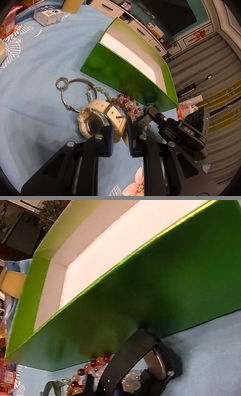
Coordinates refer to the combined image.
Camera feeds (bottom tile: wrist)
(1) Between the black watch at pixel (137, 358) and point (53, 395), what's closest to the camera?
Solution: The black watch at pixel (137, 358) is in front.
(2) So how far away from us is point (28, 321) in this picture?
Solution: It's roughly 25.5 cm from the lens.
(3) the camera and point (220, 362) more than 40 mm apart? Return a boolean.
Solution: True
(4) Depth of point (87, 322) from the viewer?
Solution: It's about 11.0 cm away.
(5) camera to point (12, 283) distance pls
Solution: The camera is 42.0 cm from point (12, 283).
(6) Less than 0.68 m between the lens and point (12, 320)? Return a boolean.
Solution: True
